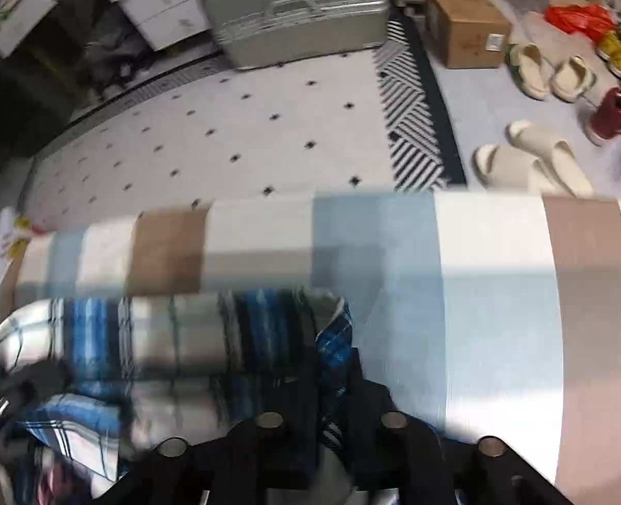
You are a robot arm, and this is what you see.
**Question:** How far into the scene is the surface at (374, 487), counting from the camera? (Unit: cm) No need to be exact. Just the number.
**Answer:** 6

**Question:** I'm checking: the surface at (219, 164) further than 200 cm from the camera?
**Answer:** No

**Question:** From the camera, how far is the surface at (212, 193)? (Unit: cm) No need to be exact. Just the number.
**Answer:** 71

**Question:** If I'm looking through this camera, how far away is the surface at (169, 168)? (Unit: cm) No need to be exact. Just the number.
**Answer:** 76

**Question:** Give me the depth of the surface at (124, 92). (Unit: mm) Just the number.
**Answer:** 954

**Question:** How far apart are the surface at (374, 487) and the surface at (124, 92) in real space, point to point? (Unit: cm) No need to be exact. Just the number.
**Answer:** 135

